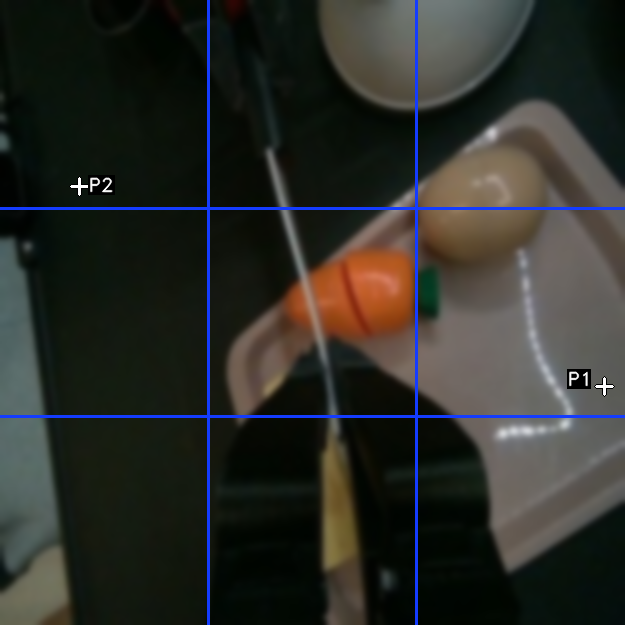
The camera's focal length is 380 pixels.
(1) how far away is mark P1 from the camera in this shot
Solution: That's 20.5 cm.
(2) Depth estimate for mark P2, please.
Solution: I'd estimate 33.4 cm.
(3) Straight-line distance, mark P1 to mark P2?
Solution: It's about 40.1 cm.
